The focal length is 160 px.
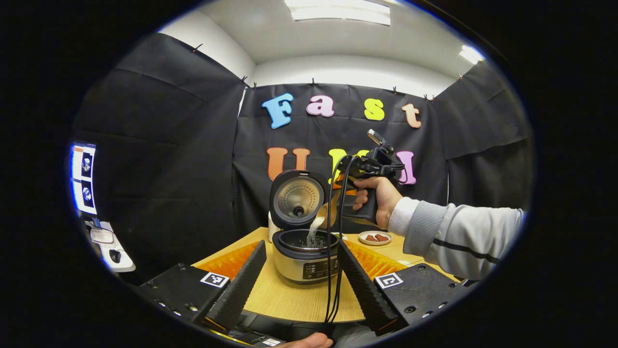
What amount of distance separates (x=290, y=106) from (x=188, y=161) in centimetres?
93.6

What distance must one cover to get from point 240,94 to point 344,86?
941 mm

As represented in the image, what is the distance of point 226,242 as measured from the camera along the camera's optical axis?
963mm

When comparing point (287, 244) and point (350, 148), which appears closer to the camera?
point (287, 244)

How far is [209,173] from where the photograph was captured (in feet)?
2.923

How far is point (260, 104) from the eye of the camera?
3.833ft

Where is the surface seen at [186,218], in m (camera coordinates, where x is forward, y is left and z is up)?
(0.698, 0.768, -0.303)

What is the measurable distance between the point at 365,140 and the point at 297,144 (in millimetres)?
545

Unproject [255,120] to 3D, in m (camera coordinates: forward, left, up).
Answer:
(1.159, 0.454, 0.532)

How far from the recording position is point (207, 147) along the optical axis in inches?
34.25

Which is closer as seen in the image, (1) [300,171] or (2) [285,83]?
(1) [300,171]

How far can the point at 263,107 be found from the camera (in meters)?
1.167

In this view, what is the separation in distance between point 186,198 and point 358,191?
3.155ft

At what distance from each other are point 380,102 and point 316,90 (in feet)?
1.940

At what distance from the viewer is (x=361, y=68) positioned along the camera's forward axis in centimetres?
155.3

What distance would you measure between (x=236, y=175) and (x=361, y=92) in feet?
4.452

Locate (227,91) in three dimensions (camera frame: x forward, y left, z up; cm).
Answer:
(94.2, 66.6, 78.7)

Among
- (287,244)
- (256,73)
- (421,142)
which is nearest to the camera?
(287,244)

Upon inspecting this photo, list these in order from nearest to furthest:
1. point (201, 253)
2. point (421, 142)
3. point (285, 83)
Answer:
point (201, 253) → point (421, 142) → point (285, 83)

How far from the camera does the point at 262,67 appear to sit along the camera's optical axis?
1.762m

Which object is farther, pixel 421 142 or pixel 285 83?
pixel 285 83

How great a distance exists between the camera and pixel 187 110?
66.1 centimetres

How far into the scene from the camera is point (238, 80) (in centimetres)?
102.2
